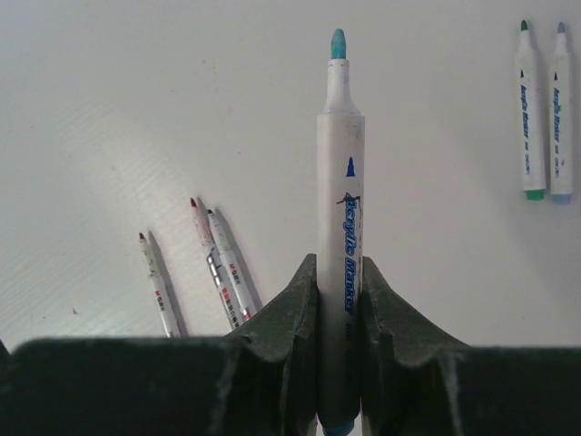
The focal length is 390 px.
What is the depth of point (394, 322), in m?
0.086
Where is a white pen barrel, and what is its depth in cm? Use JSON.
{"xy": [340, 126], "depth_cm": 9.4}
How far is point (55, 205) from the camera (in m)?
0.295
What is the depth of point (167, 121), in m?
0.280
